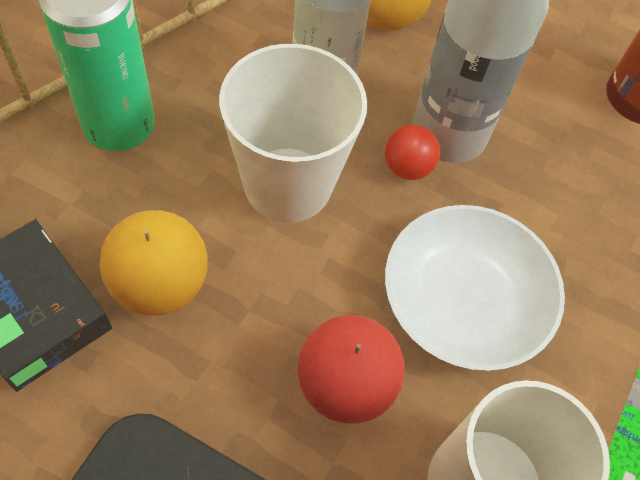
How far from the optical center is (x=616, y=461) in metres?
1.355

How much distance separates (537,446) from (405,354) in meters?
0.099

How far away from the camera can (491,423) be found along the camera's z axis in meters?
0.455

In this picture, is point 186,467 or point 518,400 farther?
point 186,467

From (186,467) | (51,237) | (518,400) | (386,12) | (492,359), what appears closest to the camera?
(518,400)

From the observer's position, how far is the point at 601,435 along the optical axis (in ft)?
1.250

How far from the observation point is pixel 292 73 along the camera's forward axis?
0.505 meters

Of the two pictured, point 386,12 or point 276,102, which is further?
point 386,12

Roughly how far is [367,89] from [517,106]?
12.0 cm

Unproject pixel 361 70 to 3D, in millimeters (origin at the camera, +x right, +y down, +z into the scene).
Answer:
(33, -136, 609)

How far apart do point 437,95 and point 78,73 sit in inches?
9.33

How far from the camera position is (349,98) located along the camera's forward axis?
0.492 meters

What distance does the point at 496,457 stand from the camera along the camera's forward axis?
46.7cm

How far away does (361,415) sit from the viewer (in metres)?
0.438

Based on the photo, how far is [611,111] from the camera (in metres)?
0.608

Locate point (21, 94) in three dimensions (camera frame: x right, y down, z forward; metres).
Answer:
(-0.218, -0.106, 0.554)

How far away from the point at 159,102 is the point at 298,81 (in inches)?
5.05

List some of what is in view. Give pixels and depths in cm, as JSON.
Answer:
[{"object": "cup", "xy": [291, 122], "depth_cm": 54.2}, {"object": "bowl", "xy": [474, 287], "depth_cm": 52.0}]
